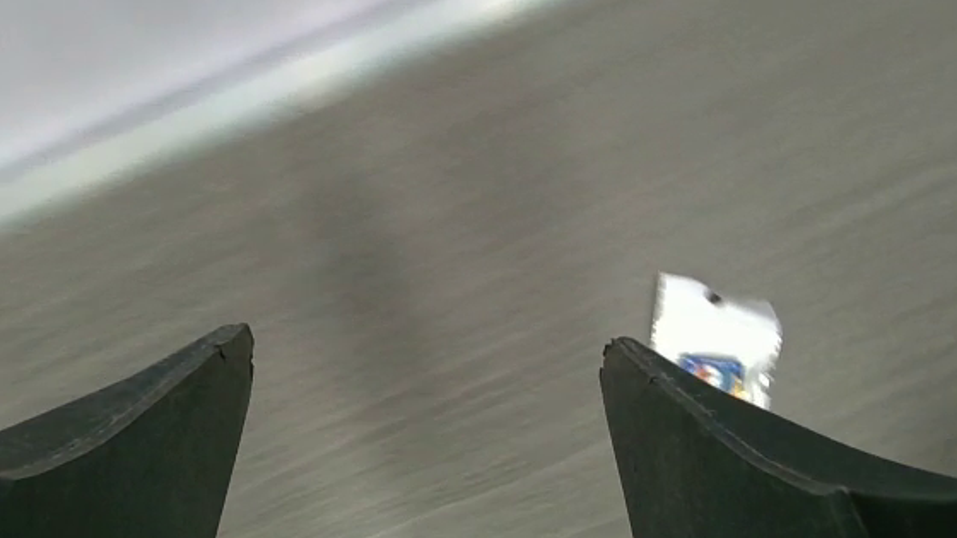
Query: For the small white packet located at x=716, y=342, what's the left/right correction for the gripper?
a. left by 12.9 centimetres b. right by 12.9 centimetres
Result: b.
Query: How far must I push the gripper forward so the fingertips line up with the small white packet located at x=716, y=342?
a. 8.6 centimetres b. 13.3 centimetres
Result: a.
